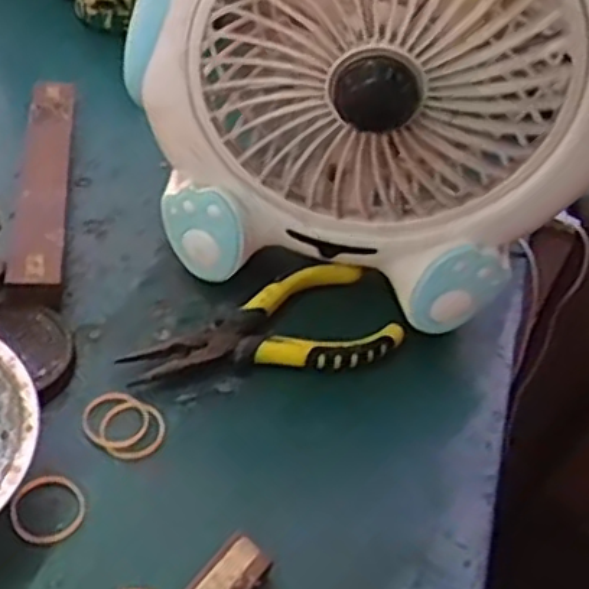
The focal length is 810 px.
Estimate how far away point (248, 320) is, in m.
0.442
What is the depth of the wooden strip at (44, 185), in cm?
52.0
